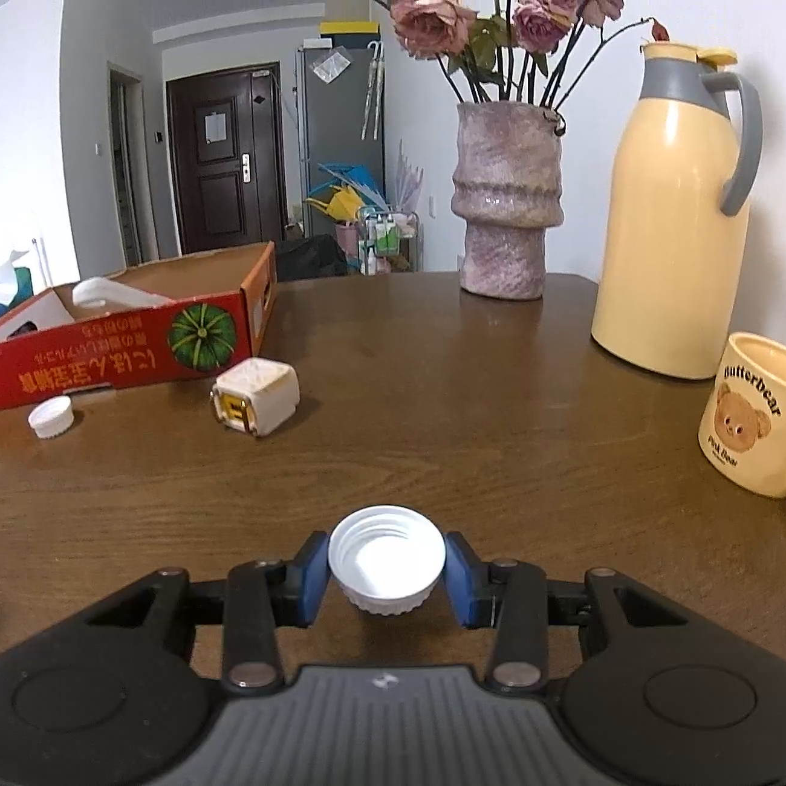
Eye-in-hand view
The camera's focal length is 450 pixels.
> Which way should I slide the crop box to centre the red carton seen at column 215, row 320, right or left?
left
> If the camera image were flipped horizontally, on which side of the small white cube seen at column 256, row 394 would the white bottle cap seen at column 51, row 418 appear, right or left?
right
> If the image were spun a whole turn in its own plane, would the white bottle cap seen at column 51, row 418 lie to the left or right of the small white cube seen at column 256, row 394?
left
